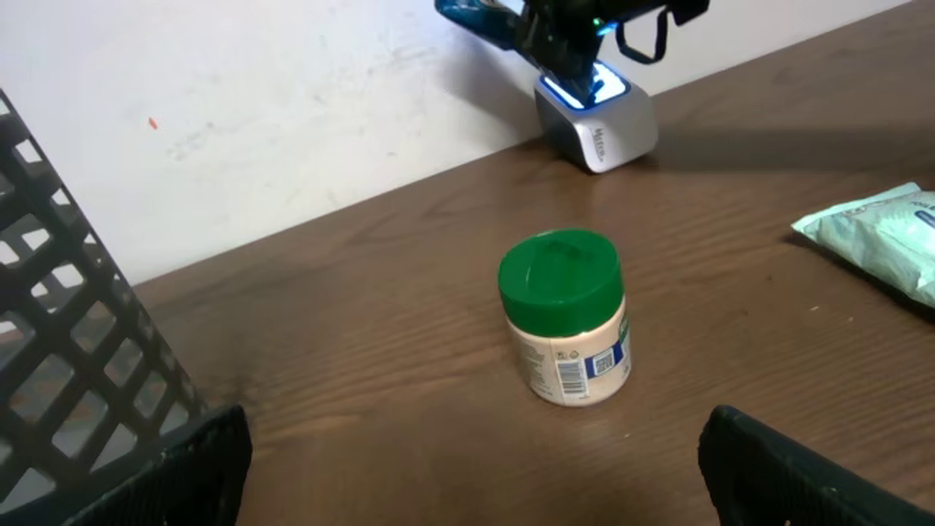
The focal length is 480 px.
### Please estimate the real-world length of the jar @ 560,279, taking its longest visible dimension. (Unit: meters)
0.101 m

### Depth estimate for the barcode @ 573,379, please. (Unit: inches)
10.3 in

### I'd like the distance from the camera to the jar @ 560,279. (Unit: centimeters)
24.6 cm

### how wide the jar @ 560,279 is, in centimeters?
6.1 cm

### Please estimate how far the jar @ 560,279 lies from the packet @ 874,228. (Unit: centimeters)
19.8 cm

